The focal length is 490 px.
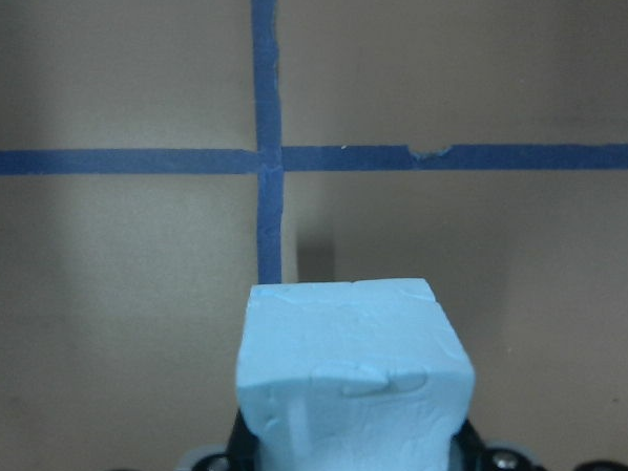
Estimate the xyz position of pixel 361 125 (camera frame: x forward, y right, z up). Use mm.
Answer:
(185, 18, 42)

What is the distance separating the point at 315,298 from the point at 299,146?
0.07 metres

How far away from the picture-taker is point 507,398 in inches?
8.52

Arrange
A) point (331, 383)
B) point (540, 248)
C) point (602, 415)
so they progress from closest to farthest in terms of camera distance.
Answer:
point (331, 383), point (540, 248), point (602, 415)

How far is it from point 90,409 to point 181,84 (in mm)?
155

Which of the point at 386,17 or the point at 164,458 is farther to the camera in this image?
the point at 164,458

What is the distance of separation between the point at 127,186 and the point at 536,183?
0.16m

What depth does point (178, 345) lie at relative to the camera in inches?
8.45

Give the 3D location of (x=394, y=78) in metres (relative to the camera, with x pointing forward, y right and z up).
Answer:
(0.180, 0.030, 0.059)

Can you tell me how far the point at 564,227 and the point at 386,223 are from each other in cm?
7.1

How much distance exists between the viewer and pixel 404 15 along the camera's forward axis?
174mm

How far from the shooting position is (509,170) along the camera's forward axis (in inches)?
7.41

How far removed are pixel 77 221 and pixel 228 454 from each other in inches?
5.10

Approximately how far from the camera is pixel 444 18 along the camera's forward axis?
0.571 ft

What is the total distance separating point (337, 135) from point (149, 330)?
11.7 cm

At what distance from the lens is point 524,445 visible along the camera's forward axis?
0.732 ft

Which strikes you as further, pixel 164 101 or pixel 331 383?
pixel 164 101

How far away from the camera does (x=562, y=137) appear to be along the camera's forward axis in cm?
18.4

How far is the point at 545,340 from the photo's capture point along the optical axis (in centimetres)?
20.8

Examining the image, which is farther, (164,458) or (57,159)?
(164,458)

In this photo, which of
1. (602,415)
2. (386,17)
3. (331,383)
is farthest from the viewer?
(602,415)

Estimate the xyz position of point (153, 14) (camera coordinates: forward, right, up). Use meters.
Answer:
(0.177, -0.058, 0.081)

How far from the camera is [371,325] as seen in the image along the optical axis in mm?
135
